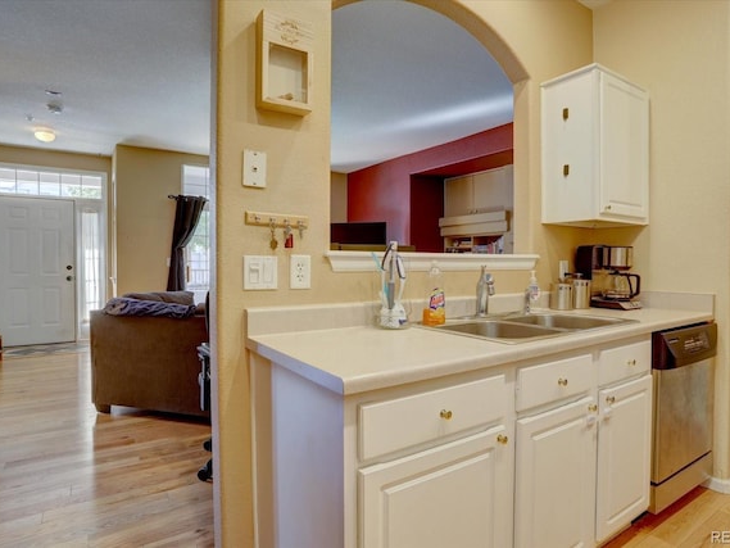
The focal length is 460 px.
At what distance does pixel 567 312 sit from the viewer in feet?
7.10

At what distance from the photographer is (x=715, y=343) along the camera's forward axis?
6.69 feet

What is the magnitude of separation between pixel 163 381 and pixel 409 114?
330 centimetres

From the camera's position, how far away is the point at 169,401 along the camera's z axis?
10.8 feet

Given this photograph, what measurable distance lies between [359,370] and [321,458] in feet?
0.81

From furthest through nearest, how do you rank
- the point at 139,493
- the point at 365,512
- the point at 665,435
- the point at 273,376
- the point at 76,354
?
the point at 76,354 > the point at 139,493 > the point at 665,435 > the point at 273,376 > the point at 365,512

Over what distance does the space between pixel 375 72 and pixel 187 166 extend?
3.62 metres

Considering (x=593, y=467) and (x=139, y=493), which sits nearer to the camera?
(x=593, y=467)

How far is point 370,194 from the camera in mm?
7073

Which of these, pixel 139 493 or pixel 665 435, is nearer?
pixel 665 435

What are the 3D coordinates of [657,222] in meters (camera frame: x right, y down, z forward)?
(1.51, -0.26, 2.32)

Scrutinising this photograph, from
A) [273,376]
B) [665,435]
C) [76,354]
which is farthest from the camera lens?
[76,354]

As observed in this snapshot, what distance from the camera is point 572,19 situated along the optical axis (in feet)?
8.11

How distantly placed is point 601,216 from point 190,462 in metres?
2.47

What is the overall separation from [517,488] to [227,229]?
3.71ft

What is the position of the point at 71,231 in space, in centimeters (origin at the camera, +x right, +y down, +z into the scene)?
(-389, -56, 629)

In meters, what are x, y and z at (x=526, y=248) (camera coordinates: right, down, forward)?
(0.81, -0.13, 2.28)

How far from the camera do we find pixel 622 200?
2.19 m

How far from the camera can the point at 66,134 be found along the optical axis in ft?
17.5

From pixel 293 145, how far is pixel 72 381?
3.93 metres

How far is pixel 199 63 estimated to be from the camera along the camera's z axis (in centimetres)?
344

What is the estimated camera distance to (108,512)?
2057 millimetres
